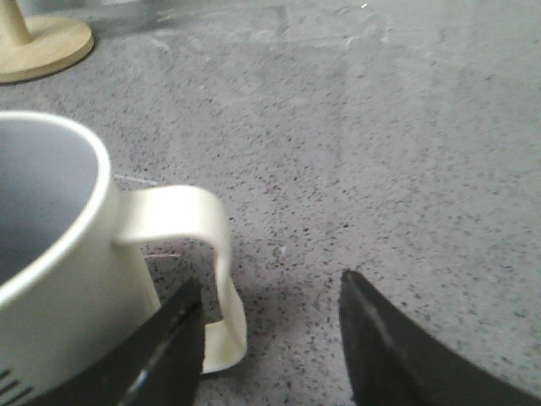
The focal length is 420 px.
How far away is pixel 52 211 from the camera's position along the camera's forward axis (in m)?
0.15

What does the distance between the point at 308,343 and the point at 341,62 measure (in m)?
0.26

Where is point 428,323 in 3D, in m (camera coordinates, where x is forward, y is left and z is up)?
(0.172, -0.066, -0.054)

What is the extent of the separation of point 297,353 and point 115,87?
0.873ft

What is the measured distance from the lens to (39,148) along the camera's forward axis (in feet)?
0.42

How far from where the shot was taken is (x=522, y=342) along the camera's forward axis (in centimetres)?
16.4

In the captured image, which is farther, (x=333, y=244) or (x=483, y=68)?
(x=483, y=68)

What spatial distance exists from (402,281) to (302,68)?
0.22 m

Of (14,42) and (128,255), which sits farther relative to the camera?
(14,42)

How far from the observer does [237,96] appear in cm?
32.0

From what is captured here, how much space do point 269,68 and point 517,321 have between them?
0.863 ft

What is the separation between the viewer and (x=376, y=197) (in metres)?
0.23

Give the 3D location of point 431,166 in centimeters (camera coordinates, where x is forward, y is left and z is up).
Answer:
(24.8, -9.7, 1.6)

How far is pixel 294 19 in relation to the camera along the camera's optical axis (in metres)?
0.44

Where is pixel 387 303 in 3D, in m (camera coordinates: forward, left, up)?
(0.094, -0.027, -0.025)

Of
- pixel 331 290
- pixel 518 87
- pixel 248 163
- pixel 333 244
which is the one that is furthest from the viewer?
pixel 518 87

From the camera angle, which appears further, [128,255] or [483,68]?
[483,68]

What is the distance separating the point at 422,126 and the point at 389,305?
0.21 metres

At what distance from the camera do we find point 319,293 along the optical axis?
18.5 centimetres

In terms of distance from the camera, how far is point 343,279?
0.11 m

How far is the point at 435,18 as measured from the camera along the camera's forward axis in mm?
420

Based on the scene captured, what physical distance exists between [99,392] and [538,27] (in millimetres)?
470

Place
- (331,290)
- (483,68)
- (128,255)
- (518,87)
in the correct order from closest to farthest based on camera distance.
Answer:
(128,255)
(331,290)
(518,87)
(483,68)
